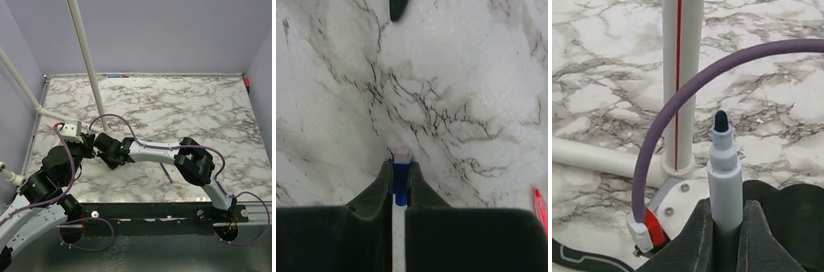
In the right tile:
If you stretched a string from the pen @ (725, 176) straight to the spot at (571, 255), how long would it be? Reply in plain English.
The real-world distance between the pen @ (725, 176) and the spot at (571, 255) is approximately 13.1in.
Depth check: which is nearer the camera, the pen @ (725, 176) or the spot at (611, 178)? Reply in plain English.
In the comparison between the pen @ (725, 176) and the spot at (611, 178), the closer to the camera is the pen @ (725, 176).
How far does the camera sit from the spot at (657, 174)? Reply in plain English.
The spot at (657, 174) is at a depth of 16.7in.
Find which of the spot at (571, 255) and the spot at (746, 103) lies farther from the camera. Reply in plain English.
Looking at the spot at (571, 255) and the spot at (746, 103), the one further back is the spot at (746, 103).
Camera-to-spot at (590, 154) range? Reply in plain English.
The picture puts the spot at (590, 154) at a depth of 17.4in.
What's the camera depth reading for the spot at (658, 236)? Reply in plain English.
From the viewpoint of this photo, the spot at (658, 236) is 10.0in away.
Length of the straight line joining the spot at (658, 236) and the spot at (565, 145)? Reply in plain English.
The distance from the spot at (658, 236) to the spot at (565, 145) is 8.9in.
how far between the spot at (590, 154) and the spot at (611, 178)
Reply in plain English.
The real-world distance between the spot at (590, 154) and the spot at (611, 178) is approximately 1.3in.
